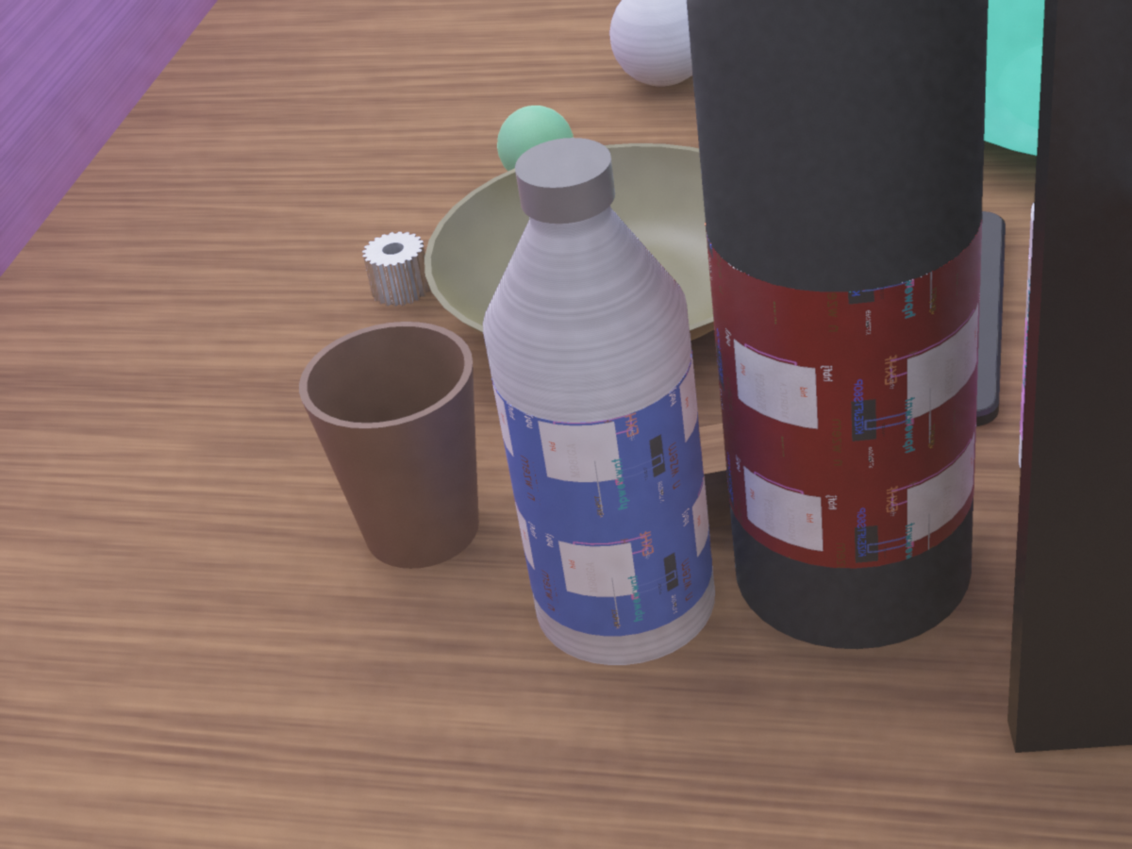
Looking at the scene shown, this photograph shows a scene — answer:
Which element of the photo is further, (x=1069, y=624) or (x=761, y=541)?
(x=761, y=541)

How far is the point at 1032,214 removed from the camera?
2.017ft

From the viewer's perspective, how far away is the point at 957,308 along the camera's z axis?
54.3cm

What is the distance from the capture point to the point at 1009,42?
0.942 metres

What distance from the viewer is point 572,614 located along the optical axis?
2.023ft

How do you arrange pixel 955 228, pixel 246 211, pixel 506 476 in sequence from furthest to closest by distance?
pixel 246 211
pixel 506 476
pixel 955 228

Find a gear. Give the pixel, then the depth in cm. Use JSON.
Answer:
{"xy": [396, 269], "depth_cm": 81.4}

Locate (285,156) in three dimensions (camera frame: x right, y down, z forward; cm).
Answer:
(-15.6, -14.9, 95.9)

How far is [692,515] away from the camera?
602mm

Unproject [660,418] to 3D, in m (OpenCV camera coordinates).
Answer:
(0.031, -0.002, 0.565)

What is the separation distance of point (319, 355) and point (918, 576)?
9.45 inches

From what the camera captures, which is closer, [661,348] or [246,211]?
[661,348]

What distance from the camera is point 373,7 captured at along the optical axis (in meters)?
1.100

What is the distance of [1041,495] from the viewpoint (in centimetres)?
50.0

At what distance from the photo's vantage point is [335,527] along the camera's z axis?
706 millimetres

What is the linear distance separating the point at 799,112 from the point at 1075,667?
0.649 ft

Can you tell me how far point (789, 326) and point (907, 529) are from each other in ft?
0.309

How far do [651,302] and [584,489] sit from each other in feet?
0.224

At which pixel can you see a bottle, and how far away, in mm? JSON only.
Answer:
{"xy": [599, 419], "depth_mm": 556}
